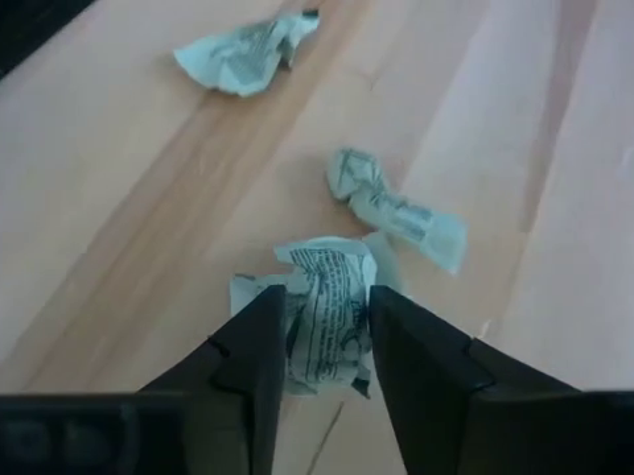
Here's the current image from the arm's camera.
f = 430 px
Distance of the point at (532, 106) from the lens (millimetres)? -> 176 millimetres.
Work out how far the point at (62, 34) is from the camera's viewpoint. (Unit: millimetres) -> 158 millimetres.
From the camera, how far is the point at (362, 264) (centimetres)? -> 11.5 centimetres.
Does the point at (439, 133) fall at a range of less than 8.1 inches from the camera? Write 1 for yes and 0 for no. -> 1
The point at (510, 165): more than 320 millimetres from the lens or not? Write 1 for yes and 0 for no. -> 0
